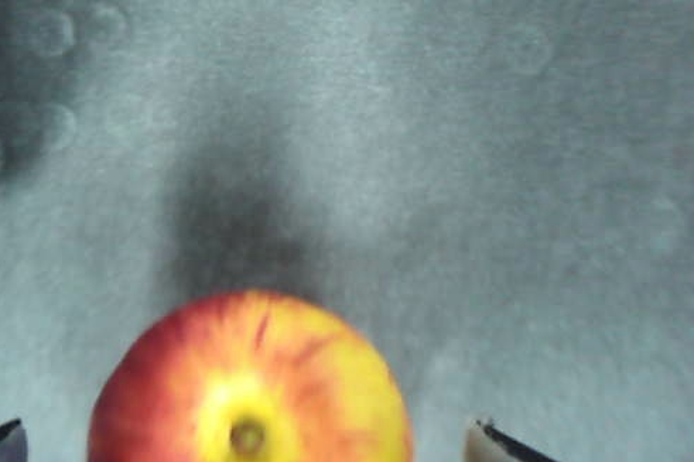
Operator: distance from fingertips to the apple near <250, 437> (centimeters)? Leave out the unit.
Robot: 0.5
